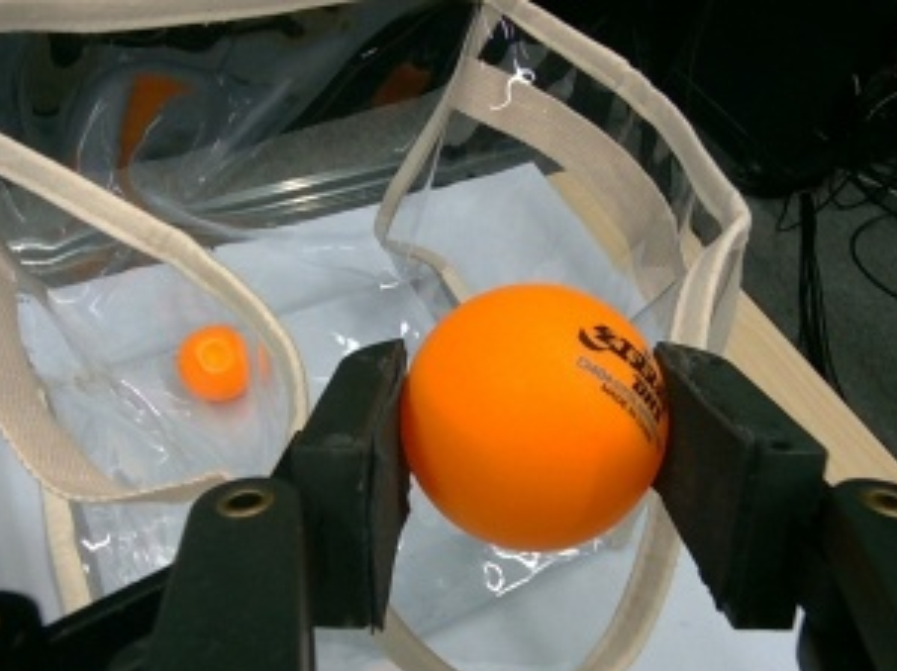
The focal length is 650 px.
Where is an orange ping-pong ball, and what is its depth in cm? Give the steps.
Position in the image: (212, 363)
Edge pixels: (176, 362), (248, 362)
Apparent size = 248 - 176 = 72 px
Physical size ≈ 3.6 cm
Distance from the camera = focal length * physical size / apparent size = 650 * 3.6 / 72 = 32.5 cm
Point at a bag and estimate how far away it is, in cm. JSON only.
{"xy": [337, 191], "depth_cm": 43.2}
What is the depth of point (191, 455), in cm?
33.2
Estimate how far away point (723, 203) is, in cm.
19.4
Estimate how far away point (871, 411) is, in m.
1.222
